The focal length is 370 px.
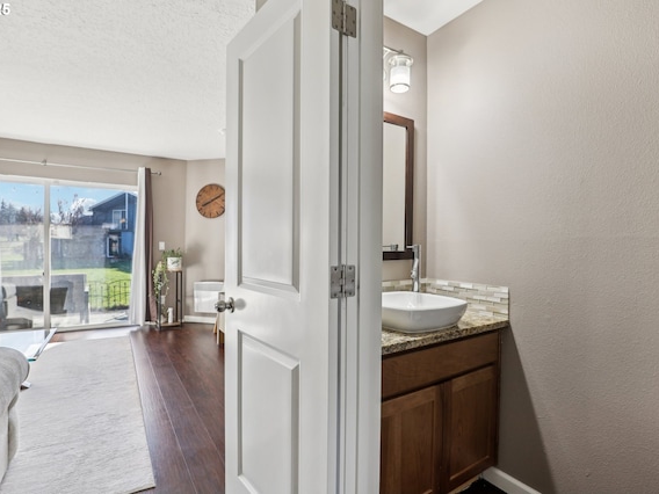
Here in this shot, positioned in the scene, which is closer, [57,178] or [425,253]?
[425,253]

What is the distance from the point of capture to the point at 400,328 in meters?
1.39

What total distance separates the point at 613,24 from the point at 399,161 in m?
0.99

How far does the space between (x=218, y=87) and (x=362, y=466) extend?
285 centimetres

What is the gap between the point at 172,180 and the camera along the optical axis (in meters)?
5.45

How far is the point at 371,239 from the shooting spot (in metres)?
1.00

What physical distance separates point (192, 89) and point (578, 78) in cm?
265

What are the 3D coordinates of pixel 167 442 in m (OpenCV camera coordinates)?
(-0.96, 1.16, 2.16)

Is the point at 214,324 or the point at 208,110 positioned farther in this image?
the point at 214,324

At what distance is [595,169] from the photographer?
4.64 ft

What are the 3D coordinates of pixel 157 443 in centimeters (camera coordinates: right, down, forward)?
(-101, 115, 215)

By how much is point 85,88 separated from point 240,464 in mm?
3049

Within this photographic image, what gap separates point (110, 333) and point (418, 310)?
475cm

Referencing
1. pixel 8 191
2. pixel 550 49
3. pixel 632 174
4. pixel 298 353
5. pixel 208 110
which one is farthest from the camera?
pixel 8 191

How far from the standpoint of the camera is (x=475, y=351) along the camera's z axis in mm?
1610

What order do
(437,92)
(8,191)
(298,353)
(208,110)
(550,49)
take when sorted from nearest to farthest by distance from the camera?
(298,353) → (550,49) → (437,92) → (208,110) → (8,191)

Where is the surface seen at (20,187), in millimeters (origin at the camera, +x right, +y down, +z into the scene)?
(-3863, -746, 4565)

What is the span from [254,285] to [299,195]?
0.41m

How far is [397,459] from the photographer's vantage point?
4.32ft

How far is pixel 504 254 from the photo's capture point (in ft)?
5.71

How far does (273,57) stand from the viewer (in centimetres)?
119

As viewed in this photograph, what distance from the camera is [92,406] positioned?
260 centimetres
